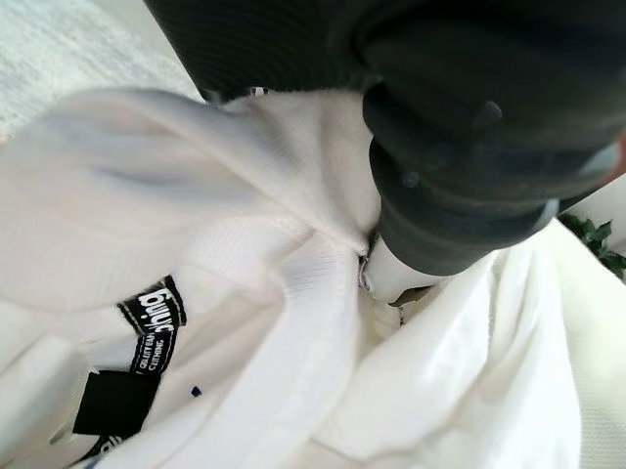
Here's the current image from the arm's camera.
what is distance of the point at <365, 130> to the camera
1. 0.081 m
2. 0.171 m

1

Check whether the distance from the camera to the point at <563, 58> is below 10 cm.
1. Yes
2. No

1

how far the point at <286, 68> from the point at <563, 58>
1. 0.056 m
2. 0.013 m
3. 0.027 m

1

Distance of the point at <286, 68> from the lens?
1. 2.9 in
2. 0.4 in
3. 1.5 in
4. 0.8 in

1

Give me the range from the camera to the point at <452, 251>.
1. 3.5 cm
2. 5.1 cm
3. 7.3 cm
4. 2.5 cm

3

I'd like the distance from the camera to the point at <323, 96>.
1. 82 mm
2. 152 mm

1

